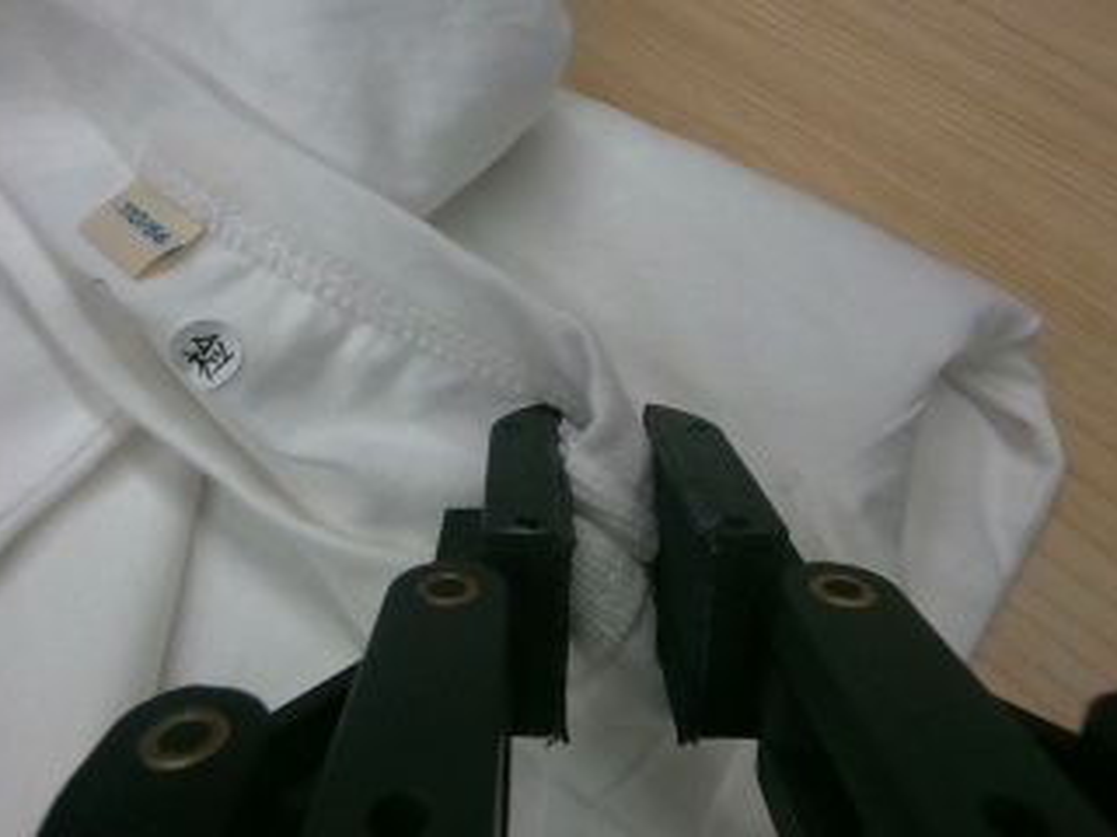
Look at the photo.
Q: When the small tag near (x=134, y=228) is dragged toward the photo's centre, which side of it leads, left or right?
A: Right.
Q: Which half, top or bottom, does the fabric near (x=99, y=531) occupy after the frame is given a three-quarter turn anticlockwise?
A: Top.
